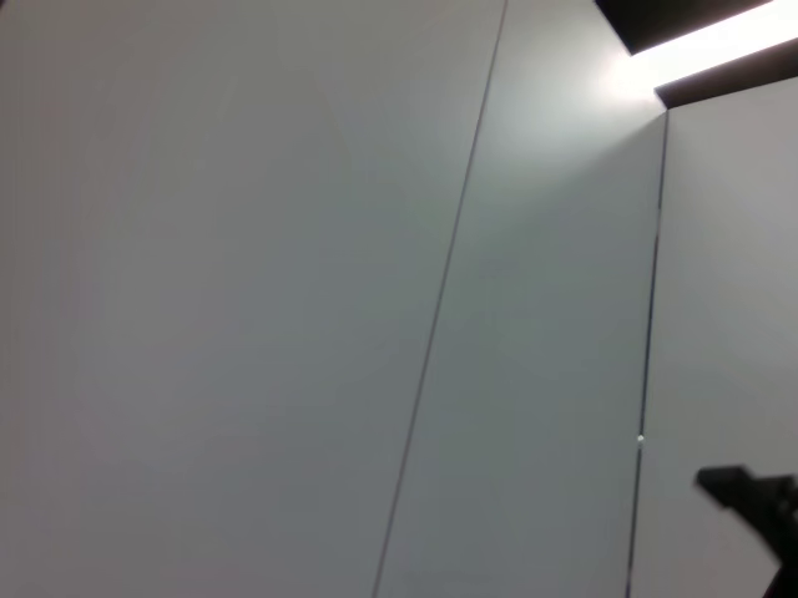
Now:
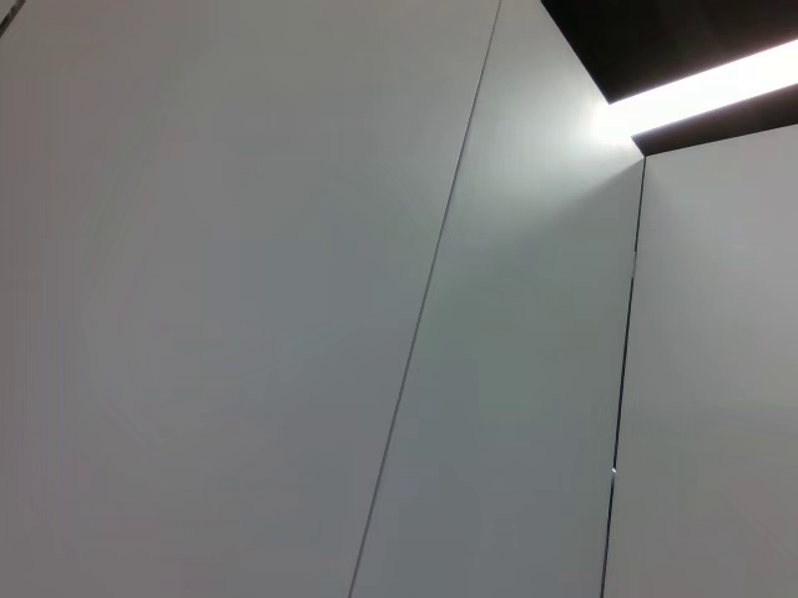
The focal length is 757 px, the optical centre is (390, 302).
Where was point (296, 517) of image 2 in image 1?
[324, 494]
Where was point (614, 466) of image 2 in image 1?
[641, 433]
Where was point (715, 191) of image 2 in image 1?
[740, 144]
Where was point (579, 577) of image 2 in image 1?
[608, 542]
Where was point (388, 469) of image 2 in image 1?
[414, 441]
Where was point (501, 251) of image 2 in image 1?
[522, 215]
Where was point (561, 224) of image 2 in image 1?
[583, 185]
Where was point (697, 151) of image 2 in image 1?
[721, 103]
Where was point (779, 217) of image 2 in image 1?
out of view
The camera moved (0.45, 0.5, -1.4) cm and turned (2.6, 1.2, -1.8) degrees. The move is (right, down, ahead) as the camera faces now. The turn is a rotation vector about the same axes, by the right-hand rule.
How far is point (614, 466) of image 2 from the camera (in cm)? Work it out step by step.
Match in image 1: (641, 433)
Lens distortion: small
Corrected for the turn = (641, 433) rotated by (-2.6, -1.2, 1.8) degrees = (621, 475)
Disparity in y = 475 − 466 = 9 px, too small to triangulate
Depth ≈ 97.7 cm
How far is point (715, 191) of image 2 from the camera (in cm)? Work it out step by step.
Match in image 1: (740, 144)
Lens distortion: small
Corrected for the turn = (740, 144) rotated by (-2.6, -1.2, 1.8) degrees = (722, 191)
Disparity in x = 722 − 715 = 7 px, too small to triangulate
Depth ≈ 111.6 cm
